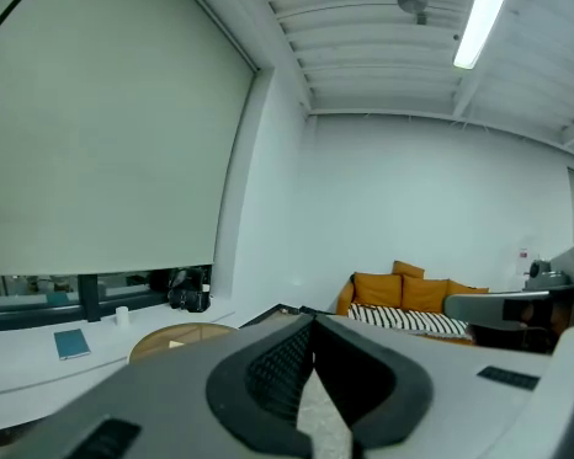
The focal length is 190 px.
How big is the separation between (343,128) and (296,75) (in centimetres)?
90.7

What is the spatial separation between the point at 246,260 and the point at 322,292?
42.59 inches

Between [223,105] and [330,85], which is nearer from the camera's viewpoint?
[223,105]

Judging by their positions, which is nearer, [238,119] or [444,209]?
[238,119]

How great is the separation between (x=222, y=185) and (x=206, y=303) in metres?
0.92

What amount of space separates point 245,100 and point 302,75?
88.6cm

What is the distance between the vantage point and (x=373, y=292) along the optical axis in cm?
174.5

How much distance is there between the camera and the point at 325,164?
2280 millimetres

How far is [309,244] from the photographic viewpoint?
2.27 metres

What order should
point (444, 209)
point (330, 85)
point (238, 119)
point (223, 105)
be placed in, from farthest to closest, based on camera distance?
1. point (330, 85)
2. point (444, 209)
3. point (238, 119)
4. point (223, 105)

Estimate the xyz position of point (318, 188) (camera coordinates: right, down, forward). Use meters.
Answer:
(0.389, -0.514, 2.286)

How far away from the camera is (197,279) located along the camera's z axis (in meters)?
1.26

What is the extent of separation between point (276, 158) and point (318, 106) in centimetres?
117.1

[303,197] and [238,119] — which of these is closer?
[238,119]

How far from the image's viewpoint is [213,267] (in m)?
1.55

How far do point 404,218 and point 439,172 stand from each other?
740 millimetres

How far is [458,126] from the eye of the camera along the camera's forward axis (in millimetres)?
1637

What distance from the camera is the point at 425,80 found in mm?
1404

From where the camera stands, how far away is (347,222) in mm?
2125

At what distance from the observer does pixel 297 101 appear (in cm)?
205.6

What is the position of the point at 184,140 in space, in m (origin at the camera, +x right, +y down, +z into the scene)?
(-0.694, -0.579, 1.113)

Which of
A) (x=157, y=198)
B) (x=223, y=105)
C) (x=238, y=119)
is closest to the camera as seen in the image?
(x=157, y=198)

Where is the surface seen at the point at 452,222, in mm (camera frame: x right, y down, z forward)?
(1894, -80, 1657)
